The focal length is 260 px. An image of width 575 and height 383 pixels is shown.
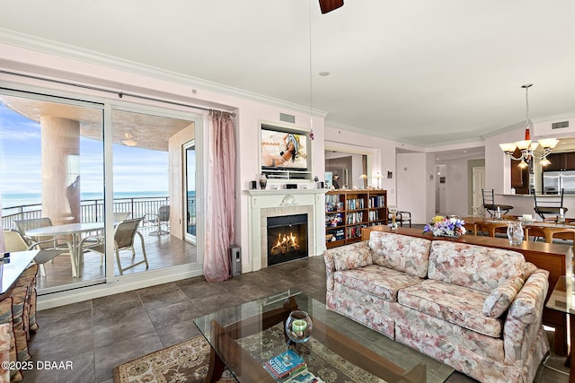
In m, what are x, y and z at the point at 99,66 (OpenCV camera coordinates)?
(-2.22, -1.47, 3.08)

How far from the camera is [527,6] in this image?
227 centimetres

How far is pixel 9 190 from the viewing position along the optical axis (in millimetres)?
2945

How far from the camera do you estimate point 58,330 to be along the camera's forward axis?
254 cm

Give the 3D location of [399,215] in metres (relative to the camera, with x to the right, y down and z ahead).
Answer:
(3.61, 0.78, 8.42)

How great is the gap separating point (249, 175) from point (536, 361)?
378 cm

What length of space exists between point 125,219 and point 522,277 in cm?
445

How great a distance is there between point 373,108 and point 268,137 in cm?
223

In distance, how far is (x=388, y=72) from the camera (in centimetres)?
356

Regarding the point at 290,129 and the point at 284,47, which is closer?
the point at 284,47

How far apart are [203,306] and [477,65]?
4547mm

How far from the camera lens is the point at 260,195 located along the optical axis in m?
4.39

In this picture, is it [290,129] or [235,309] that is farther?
[290,129]

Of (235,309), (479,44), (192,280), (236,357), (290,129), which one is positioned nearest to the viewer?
(236,357)

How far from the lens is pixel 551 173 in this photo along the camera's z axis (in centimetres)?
751

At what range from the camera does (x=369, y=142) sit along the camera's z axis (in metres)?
7.38

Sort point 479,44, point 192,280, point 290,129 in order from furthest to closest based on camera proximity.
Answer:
point 290,129
point 192,280
point 479,44

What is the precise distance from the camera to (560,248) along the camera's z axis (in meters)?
2.32

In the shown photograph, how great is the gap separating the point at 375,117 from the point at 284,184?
9.14 ft

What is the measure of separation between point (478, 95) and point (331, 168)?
4.28 meters

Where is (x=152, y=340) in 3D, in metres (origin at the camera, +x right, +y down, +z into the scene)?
(-1.23, 1.36, 2.38)

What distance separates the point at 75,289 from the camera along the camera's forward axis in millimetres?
3207

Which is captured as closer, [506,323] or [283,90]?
[506,323]
